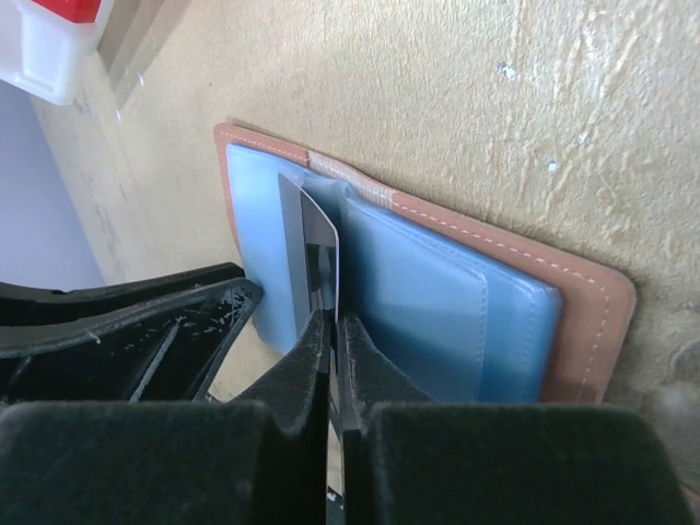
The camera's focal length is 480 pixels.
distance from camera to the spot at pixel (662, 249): 0.081 m
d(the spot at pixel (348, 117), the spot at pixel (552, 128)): 0.060 m
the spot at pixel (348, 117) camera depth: 0.133 m
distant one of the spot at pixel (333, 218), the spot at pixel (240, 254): The spot at pixel (240, 254)
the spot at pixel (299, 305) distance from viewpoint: 0.182 m
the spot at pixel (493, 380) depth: 0.112 m
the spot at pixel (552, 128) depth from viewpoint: 0.089 m
